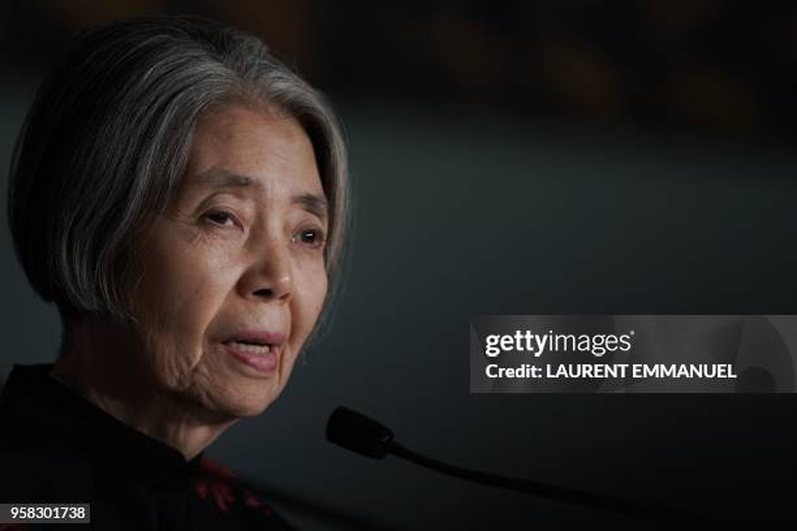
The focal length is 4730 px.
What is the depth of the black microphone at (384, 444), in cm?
255.8
